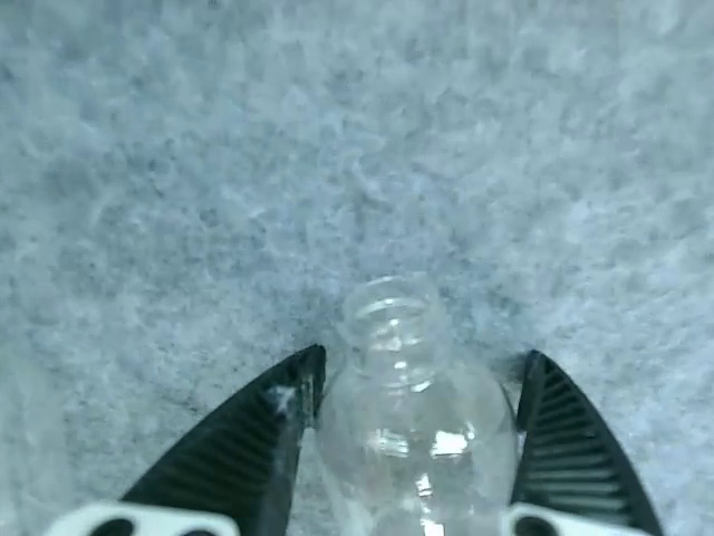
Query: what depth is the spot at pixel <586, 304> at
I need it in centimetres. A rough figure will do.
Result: 11 cm
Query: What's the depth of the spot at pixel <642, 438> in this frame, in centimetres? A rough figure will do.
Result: 13 cm
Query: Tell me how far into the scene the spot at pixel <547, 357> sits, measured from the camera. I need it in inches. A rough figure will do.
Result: 5 in
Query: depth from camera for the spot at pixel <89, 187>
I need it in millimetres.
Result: 107 mm
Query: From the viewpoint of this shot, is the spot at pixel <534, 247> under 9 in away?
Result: yes
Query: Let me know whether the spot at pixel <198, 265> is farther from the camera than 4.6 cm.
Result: yes
